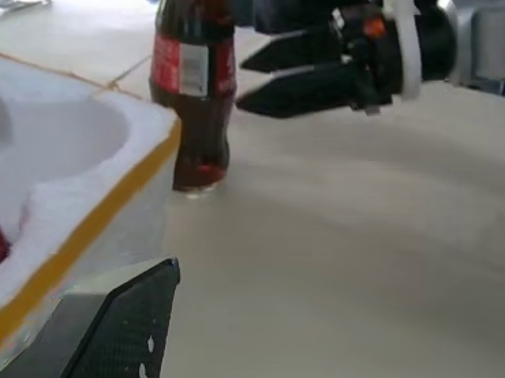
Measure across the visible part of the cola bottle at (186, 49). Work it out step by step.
Real size ≈ 5.1 cm
Opposite edges: (154, 49), (232, 49)
Apparent size = 232 - 154 = 78 px
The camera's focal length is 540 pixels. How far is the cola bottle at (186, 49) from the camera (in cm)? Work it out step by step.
Distance from the camera = focal length × real size / apparent size = 540 × 5.1 / 78 = 35.3 cm
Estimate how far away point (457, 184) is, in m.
0.470
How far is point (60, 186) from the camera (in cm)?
20.2
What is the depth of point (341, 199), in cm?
42.1
